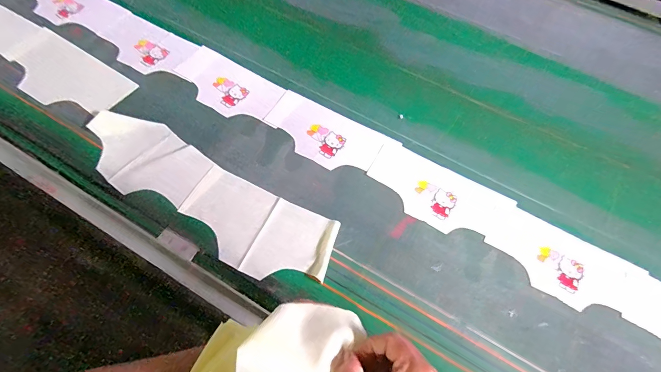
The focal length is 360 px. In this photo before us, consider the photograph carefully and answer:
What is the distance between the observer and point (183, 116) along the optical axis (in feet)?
2.521

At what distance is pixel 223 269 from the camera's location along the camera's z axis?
62.4 cm

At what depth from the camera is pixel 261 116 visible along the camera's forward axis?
77.4cm

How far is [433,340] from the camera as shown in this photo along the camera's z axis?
595mm

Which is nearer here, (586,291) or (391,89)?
(586,291)

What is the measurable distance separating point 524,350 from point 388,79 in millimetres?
708

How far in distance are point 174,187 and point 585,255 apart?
78.0cm

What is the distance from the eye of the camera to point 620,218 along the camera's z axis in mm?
715

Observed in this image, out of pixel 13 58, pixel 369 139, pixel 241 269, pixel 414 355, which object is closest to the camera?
pixel 414 355

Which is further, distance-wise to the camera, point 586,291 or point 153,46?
point 153,46

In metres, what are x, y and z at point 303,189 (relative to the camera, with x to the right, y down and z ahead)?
(-0.053, 0.007, 0.706)

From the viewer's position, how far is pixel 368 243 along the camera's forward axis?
652 mm

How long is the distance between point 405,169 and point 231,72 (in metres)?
0.458

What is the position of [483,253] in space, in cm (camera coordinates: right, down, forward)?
(28.1, 12.4, 65.3)

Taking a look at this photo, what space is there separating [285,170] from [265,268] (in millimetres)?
206

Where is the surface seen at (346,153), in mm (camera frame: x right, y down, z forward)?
(32, -67, 734)

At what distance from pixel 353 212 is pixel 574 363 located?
1.443 feet

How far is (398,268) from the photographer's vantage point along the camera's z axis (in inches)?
25.05

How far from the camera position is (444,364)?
664 mm

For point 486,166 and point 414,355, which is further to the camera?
point 486,166

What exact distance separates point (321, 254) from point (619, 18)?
105.9 cm

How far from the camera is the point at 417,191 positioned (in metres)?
0.702

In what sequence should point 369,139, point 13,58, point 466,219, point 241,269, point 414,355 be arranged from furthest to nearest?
1. point 13,58
2. point 369,139
3. point 466,219
4. point 241,269
5. point 414,355
